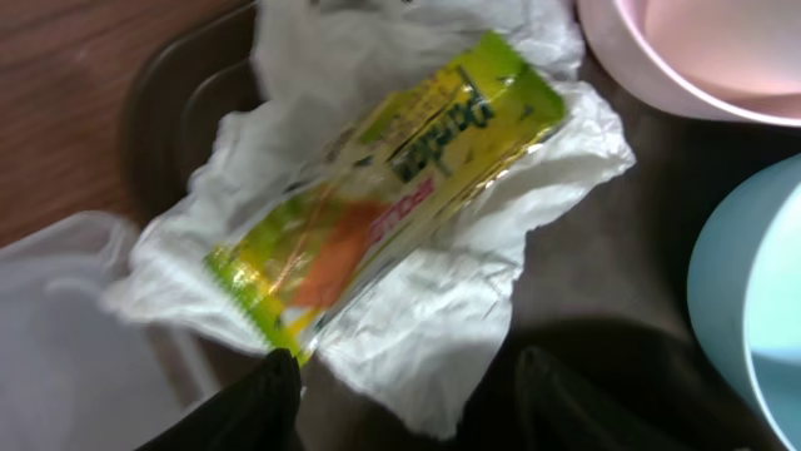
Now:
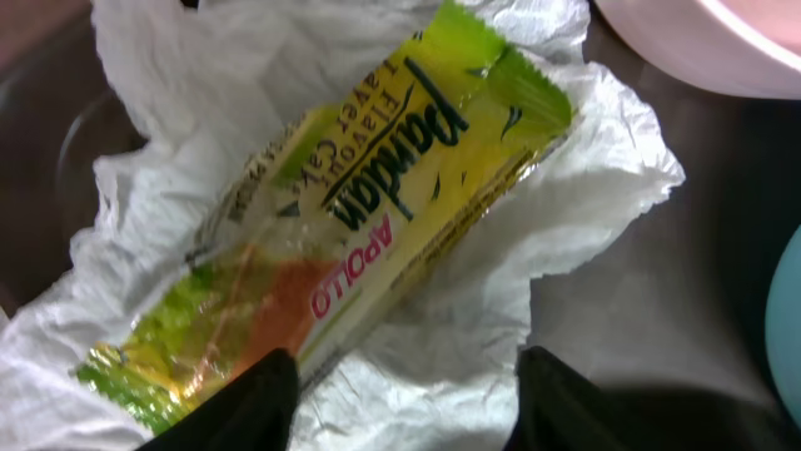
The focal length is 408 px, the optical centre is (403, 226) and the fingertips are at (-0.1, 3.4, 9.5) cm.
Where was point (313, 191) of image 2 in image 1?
[383, 149]
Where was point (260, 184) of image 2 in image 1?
[350, 140]
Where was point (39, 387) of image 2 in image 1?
[164, 275]
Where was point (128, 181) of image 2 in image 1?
[239, 134]
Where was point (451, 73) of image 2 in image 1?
[487, 78]
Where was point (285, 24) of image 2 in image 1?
[374, 33]
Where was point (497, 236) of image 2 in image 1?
[507, 191]
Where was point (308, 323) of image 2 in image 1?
[365, 246]
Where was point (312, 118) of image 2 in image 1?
[390, 99]
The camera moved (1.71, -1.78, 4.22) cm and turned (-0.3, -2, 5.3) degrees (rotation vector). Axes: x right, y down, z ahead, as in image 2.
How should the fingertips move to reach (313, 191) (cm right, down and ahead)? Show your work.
Same point in image 1: (383, 149)
Lens distortion: small
With the camera's turn undone = (383, 149) rotated by (0.3, 2, -5.3) degrees = (390, 148)
Shift in x = 390 - 313 = 77 px
Pixels from centre = 390 - 403 = -13 px
Depth = (focal length * move right - pixels from centre * move ahead) / shift = (408 * 1.71 - (-13) * 4.22) / 77 = (697.68 - (-54.86)) / 77 = 752.54 / 77 = 9.8 cm
Right of the camera = (x - centre x) * depth / focal length = (313 - 403) * 9.8 / 408 = -2.2 cm
Down from the camera = (y - centre y) * depth / focal length = (191 - 226) * 9.8 / 408 = -0.8 cm
From the fingertips = (right, down, depth) - fingertips = (-2.2, -0.8, 9.8) - (-0.1, 3.4, 9.5) = (-2.1, -4.2, 0.3) cm
If I closed now, would that point be between the fingertips? no
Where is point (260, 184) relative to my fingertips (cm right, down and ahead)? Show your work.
Same point in image 1: (350, 140)
Lens distortion: small
With the camera's turn undone = (350, 140) rotated by (0.3, 2, -5.3) degrees = (357, 143)
Shift in x = 357 - 260 = 97 px
Pixels from centre = 357 - 403 = -46 px
Depth = (focal length * move right - pixels from centre * move ahead) / shift = (408 * 1.71 - (-46) * 4.22) / 97 = (697.68 - (-194.12)) / 97 = 891.8 / 97 = 9.2 cm
Right of the camera = (x - centre x) * depth / focal length = (260 - 403) * 9.2 / 408 = -3.2 cm
Down from the camera = (y - centre y) * depth / focal length = (184 - 226) * 9.2 / 408 = -0.9 cm
From the fingertips = (right, down, depth) - fingertips = (-3.2, -0.9, 9.2) - (-0.1, 3.4, 9.5) = (-3.1, -4.3, -0.3) cm
If I closed now, would that point be between the fingertips? no
